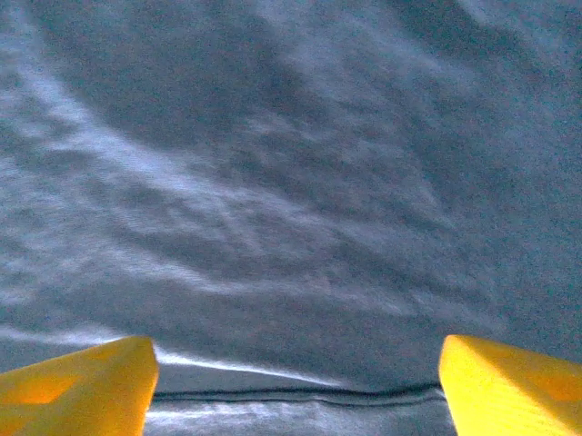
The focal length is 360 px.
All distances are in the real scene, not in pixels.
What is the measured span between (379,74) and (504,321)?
104 mm

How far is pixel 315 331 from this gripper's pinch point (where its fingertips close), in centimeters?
5.8

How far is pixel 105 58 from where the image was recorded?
12.3 cm

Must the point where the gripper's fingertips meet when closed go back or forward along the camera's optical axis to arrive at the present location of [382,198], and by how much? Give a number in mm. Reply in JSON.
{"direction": "forward", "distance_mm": 34}

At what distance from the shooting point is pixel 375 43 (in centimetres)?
11.1

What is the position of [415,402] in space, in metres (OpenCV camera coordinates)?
(0.054, 0.080, 0.155)

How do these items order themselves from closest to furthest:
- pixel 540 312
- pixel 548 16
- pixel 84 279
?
pixel 548 16 → pixel 540 312 → pixel 84 279

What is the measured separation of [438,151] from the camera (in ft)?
0.391

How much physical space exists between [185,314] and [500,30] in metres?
0.155

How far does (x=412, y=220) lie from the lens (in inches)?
5.05

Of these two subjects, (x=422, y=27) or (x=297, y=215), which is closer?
(x=422, y=27)

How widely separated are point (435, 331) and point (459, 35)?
10.7 cm

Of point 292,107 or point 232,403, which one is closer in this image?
point 292,107

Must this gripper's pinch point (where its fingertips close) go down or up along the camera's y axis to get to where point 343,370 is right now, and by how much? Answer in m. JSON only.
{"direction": "down", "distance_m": 0.030}

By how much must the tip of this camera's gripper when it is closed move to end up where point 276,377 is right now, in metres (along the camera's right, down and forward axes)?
(-0.008, 0.036, 0.067)

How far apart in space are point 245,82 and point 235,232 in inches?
2.16

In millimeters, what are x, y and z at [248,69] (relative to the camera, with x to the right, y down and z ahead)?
(-15, -51, 118)

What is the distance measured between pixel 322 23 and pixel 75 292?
0.494 ft

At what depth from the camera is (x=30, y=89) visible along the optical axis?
13.0 cm

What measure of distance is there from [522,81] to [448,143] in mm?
28

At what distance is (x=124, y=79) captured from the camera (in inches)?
4.89

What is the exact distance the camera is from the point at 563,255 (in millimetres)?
126

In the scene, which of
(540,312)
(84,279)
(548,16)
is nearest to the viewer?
(548,16)

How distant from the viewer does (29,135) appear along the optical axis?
0.136 m

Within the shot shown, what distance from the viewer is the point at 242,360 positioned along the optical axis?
159 mm

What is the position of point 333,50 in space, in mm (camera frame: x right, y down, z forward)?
(13, -55, 113)

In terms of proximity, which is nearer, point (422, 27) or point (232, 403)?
point (422, 27)
